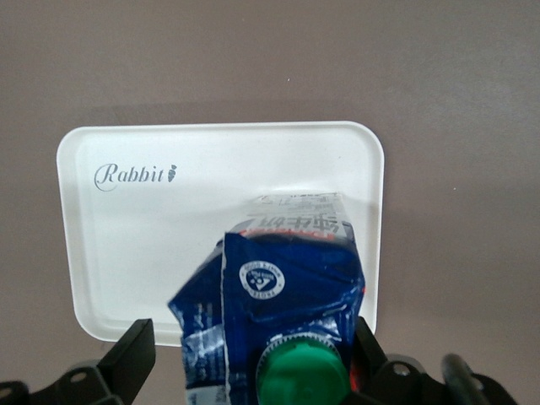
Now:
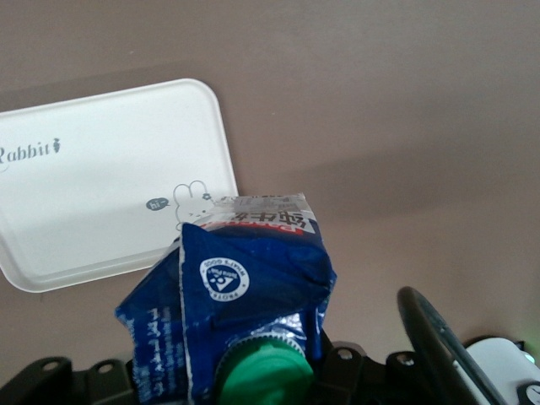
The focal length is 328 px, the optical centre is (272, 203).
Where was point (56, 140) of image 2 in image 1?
[173, 167]
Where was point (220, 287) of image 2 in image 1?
moved
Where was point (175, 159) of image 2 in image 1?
hidden
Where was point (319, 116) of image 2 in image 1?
[525, 204]
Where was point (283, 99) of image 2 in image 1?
[474, 172]
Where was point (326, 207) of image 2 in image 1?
[501, 338]
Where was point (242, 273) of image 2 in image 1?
moved
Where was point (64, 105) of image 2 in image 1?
[194, 128]
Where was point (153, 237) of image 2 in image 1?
hidden
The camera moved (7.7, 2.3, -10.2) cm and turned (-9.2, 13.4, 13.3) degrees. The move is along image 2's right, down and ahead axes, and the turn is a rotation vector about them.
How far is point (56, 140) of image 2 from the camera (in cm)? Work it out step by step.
Same point in image 1: (173, 167)
Lens distortion: small
Corrected for the turn = (173, 167) rotated by (9.2, -13.4, -13.3) degrees = (64, 143)
Parallax in x = 64 − 56 = 8 px, too small to triangulate
Estimated depth ≈ 37.3 cm
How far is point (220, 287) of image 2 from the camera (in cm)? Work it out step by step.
Same point in image 1: it moved, so can't triangulate
Estimated depth ≈ 11.0 cm
